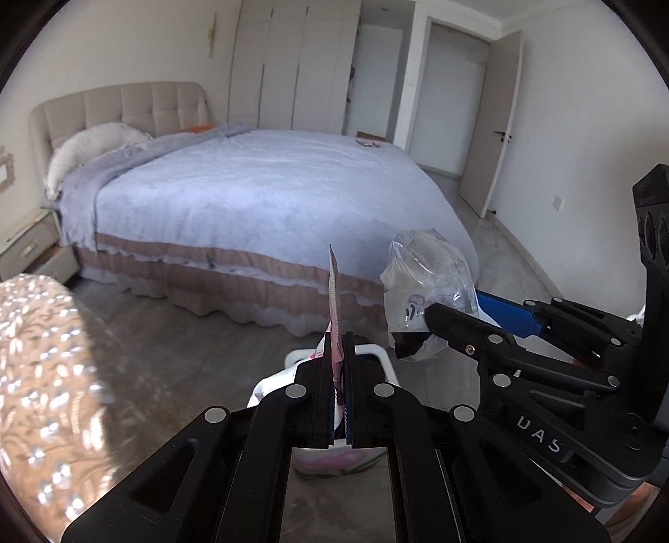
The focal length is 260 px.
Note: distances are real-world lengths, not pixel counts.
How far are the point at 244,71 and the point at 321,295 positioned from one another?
3.153m

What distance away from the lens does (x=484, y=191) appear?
2239 millimetres

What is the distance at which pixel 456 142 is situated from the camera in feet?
9.427

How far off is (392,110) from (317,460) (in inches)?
158.54

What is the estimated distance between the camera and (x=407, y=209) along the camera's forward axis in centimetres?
63.4

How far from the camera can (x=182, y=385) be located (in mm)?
636

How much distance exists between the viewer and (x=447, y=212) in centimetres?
67.9

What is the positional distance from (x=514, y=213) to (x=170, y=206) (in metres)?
2.413

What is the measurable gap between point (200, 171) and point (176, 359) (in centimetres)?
63.2

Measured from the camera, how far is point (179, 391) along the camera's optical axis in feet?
2.031

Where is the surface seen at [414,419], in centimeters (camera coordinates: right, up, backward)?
(2.2, -4.0, -6.3)

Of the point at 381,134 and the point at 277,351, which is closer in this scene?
the point at 277,351

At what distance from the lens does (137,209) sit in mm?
629

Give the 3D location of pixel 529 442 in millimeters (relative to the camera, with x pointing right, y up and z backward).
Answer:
(59, -49, -50)

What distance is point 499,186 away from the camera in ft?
6.804

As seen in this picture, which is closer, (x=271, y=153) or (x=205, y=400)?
(x=205, y=400)

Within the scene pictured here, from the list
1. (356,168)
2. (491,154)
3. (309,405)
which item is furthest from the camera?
(491,154)

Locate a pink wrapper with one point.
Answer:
[335,305]
